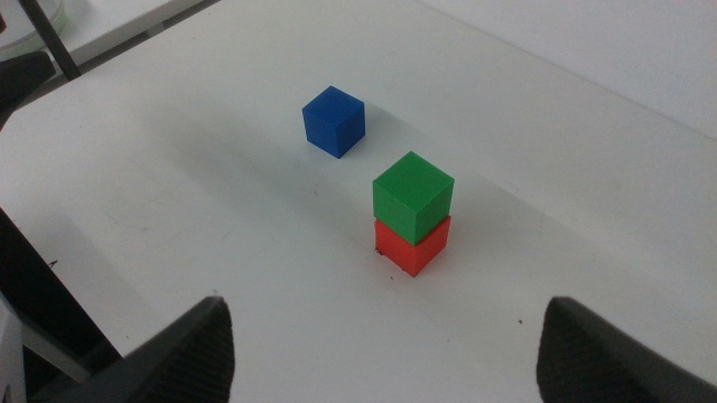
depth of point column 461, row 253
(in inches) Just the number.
19.7

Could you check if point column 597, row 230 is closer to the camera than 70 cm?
yes

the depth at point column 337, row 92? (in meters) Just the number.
0.576

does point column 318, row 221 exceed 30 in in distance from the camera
no

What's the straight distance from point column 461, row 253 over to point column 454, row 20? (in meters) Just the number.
0.410

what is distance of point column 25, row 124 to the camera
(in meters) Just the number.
0.634

